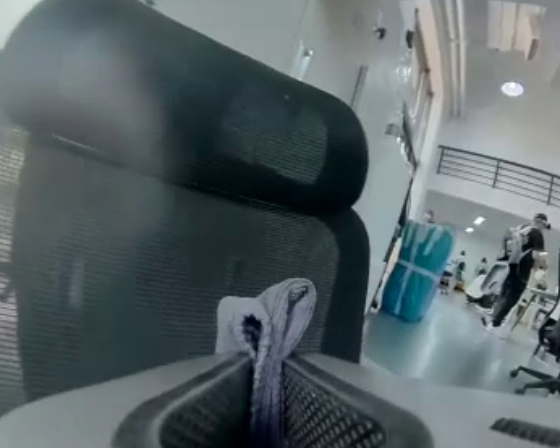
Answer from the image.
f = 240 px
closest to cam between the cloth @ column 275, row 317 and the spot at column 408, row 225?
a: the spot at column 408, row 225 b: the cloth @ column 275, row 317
b
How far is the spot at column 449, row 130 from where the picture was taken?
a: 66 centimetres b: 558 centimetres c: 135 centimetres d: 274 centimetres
b
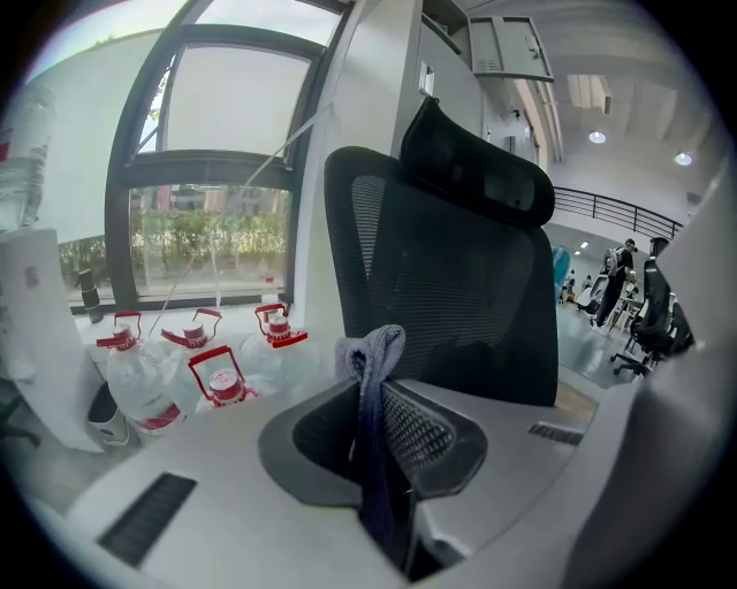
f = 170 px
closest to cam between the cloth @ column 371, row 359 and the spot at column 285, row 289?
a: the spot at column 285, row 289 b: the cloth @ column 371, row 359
b
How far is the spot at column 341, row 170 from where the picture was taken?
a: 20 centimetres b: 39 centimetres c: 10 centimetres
a
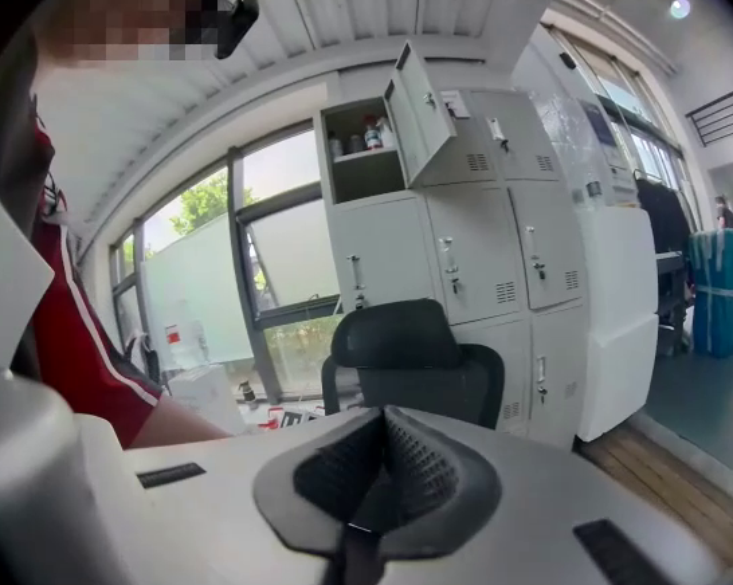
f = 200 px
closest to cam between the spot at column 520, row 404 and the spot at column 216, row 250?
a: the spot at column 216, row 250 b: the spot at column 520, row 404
b
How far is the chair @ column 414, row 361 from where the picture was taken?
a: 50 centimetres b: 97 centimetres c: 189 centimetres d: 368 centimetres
a
